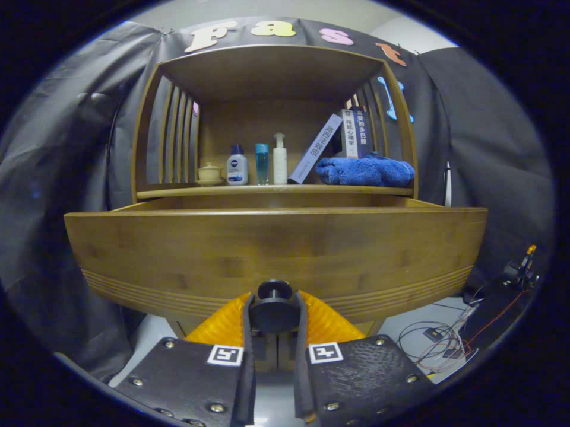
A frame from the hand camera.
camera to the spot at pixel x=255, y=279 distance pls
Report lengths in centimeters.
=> 16.3 cm or so.
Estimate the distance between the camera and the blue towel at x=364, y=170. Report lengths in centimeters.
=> About 31.7 cm from the camera.
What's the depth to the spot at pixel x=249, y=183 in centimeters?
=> Maybe 63.2 cm.
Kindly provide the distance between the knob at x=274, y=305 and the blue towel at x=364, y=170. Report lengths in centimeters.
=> About 29.7 cm apart.
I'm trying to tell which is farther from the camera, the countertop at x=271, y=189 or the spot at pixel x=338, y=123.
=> Looks like the spot at pixel x=338, y=123.
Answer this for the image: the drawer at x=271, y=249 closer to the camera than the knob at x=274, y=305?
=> No
